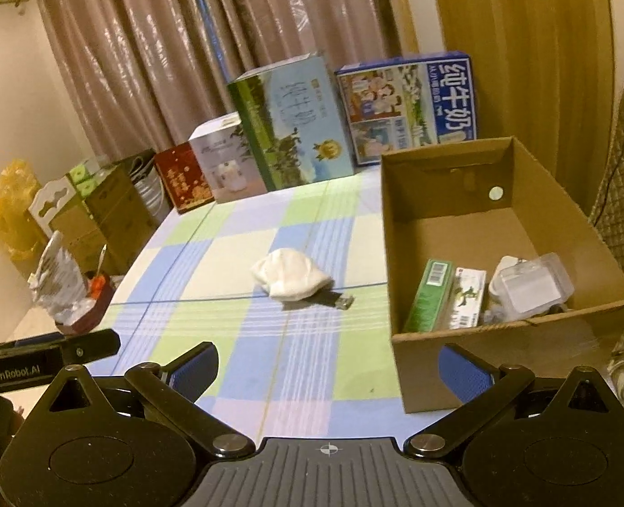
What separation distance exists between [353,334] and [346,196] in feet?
1.113

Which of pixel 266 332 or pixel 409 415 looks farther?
pixel 266 332

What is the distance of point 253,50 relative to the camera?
1.376m

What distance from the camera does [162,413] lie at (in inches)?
2.54

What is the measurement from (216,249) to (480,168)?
50.4cm

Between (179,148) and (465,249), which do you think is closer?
(465,249)

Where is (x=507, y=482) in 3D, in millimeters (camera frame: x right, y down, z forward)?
(32, 38, 39)

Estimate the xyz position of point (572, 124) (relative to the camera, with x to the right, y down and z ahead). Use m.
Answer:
(0.690, -0.356, 0.655)

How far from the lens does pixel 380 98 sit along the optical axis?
2.090ft

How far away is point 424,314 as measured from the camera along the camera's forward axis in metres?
0.325

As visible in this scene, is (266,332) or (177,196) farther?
(177,196)

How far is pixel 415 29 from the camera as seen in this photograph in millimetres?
856

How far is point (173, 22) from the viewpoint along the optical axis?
125.9 centimetres

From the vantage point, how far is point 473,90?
573 millimetres

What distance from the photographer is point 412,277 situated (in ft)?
1.468

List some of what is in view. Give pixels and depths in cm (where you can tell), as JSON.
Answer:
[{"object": "black USB plug", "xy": [339, 301], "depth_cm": 45.0}, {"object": "white packet", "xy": [467, 298], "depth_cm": 35.9}, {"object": "open cardboard box", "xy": [416, 367], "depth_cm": 24.6}, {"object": "clear plastic case", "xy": [535, 286]}, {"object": "yellow bag", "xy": [12, 214]}, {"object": "green packet", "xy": [430, 295], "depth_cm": 34.1}]

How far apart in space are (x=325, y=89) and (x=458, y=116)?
0.281 meters

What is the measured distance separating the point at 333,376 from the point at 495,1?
81.7 centimetres
